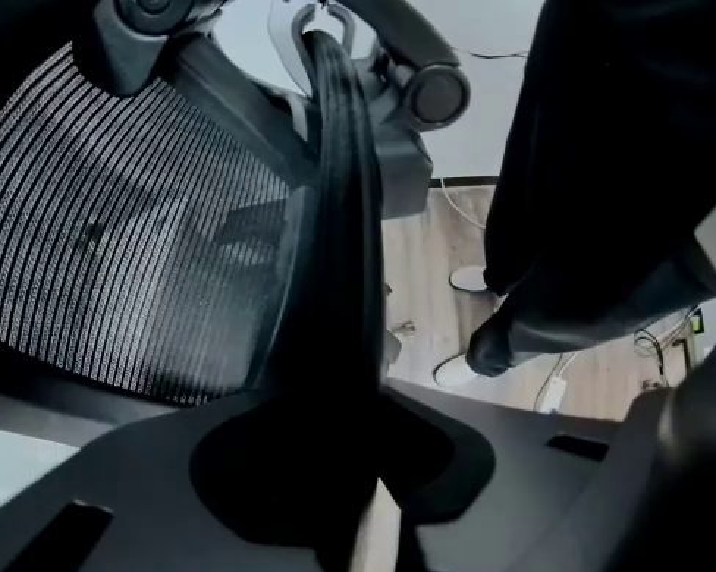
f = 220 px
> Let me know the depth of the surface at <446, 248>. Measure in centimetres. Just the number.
108.2
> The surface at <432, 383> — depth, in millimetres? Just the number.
923
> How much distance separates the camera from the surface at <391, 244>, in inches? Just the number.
44.8
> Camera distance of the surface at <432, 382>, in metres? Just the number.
0.924
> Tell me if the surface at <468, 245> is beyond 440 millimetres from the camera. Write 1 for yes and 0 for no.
1
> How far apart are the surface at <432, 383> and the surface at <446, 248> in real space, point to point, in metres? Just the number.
0.651
